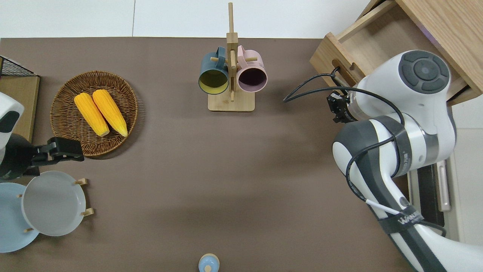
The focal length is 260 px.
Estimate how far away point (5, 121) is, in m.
0.34
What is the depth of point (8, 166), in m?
0.37
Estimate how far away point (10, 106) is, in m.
0.34
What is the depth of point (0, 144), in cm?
34.3
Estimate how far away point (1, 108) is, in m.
0.34
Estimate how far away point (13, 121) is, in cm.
35.2
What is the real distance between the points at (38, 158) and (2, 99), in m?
0.12
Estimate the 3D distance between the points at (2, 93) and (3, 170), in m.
0.11
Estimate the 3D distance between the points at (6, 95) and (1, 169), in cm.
10.2
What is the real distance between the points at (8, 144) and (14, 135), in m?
0.03
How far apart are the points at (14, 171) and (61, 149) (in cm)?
6.6
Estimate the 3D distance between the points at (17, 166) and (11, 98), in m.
0.10
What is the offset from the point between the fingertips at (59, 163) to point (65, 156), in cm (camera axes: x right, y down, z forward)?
4.9, -1.7, -5.2
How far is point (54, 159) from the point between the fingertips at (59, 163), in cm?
7.9
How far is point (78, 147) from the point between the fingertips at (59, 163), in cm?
8.8
